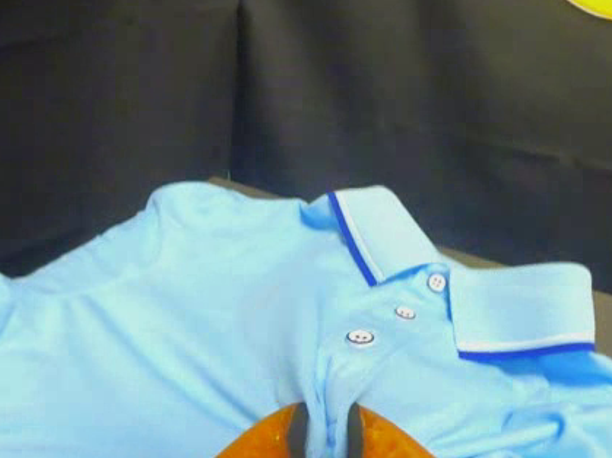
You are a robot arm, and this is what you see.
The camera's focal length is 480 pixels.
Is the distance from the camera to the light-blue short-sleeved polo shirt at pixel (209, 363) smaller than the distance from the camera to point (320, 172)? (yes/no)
yes
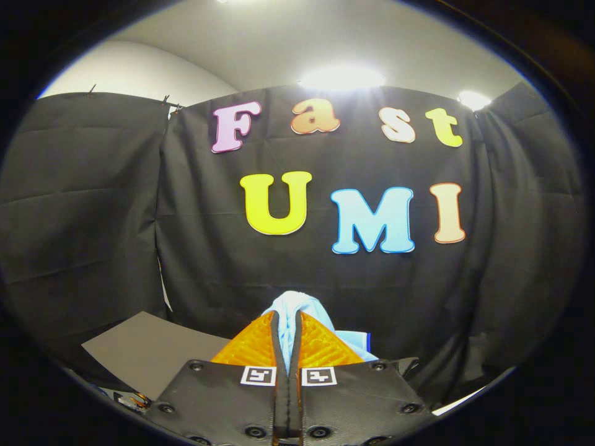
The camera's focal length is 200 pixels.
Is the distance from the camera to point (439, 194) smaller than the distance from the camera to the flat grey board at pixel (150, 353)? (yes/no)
no
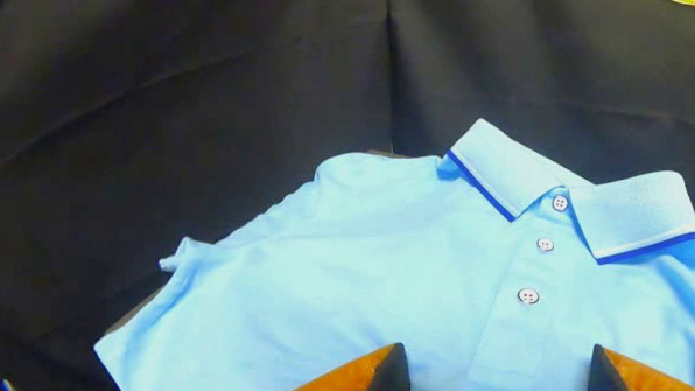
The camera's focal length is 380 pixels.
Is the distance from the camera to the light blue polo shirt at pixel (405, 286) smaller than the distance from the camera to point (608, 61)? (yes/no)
yes
